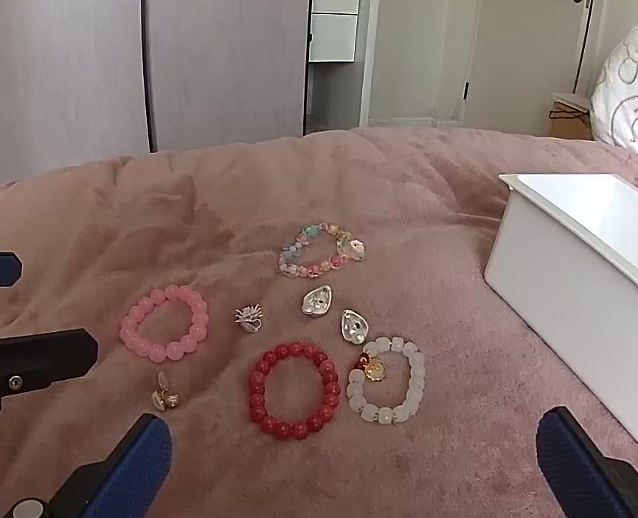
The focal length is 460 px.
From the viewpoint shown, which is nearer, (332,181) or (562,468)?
(562,468)

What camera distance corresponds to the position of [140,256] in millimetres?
366

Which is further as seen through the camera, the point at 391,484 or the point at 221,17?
the point at 221,17

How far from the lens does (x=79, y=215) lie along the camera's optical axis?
0.400m

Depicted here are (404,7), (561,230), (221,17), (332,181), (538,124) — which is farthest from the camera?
(404,7)

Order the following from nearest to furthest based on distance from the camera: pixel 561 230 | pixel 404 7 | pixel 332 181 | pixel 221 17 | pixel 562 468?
pixel 562 468, pixel 561 230, pixel 332 181, pixel 221 17, pixel 404 7

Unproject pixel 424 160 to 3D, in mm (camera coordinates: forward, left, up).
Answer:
(512, -122, 116)

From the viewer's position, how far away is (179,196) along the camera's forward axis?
437 millimetres

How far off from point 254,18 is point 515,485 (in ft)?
5.249

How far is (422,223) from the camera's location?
43.6 centimetres

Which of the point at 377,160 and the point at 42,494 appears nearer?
the point at 42,494

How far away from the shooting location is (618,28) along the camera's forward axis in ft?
4.461

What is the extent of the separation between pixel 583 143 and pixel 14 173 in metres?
1.724

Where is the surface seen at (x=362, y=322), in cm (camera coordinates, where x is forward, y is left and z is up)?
(32.0, -3.1, -4.5)

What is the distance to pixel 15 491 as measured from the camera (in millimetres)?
187

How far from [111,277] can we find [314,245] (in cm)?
17.8

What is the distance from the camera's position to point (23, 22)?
1115mm

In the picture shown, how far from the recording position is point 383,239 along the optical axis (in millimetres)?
410

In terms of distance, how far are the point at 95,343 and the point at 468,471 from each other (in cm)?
20.3

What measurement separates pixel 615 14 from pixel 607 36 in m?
0.109

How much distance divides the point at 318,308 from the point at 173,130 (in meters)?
1.429

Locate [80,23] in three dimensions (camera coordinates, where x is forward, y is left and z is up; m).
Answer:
(1.204, 0.802, 0.782)

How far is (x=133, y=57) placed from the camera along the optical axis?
4.410ft
